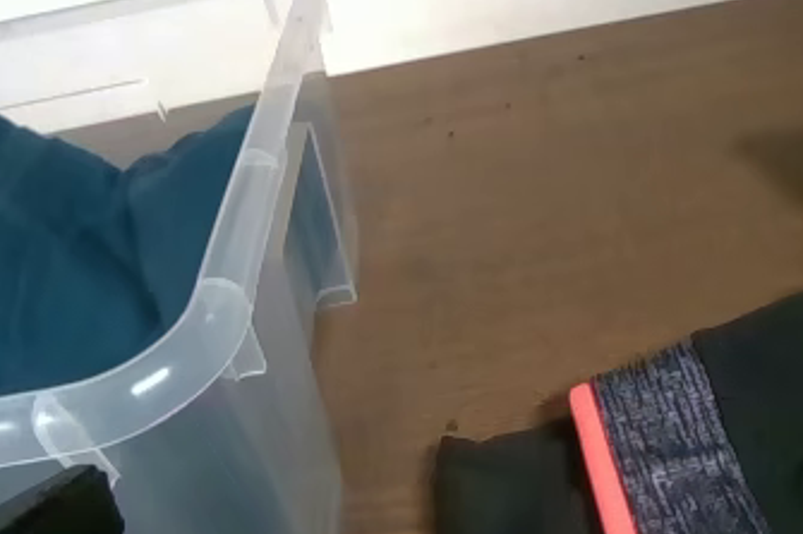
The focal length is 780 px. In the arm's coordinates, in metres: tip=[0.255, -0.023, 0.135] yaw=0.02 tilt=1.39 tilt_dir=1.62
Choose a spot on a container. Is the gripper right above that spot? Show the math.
Container: pixel (243, 307)
Spot straight below the gripper: below the image
Gap right in the image ≈ -0.057 m
Gap up in the image ≈ 0.067 m
Image right, in the arm's axes = (cos(yaw), sin(yaw)) = (cos(0.02), sin(0.02)) = (1.000, 0.020)
Image up, in the arm's axes = (-sin(yaw), cos(yaw)) = (-0.020, 1.000)
Move = gap right × image right + gap up × image up = -0.057 × (1.000, 0.020) + 0.067 × (-0.020, 1.000) = (-0.058, 0.066) m
New position = tip + move = (0.255, -0.023) + (-0.058, 0.066) = (0.197, 0.043) m
Distance to move = √((-0.058)² + 0.066²) = 0.088 m
Lined up (within 0.02 m)? 0.088 ≥ 0.02, so no
